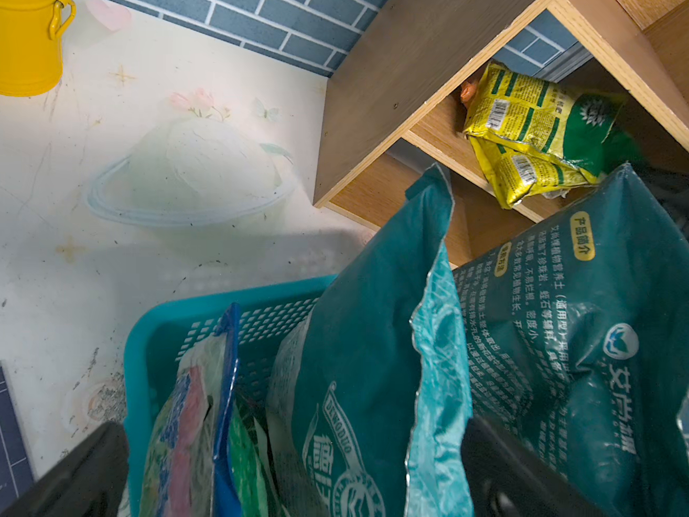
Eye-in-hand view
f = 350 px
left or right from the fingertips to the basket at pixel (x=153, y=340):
Left.
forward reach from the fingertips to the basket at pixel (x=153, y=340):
13.3 cm.
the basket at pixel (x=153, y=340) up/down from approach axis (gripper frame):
10.1 cm down.
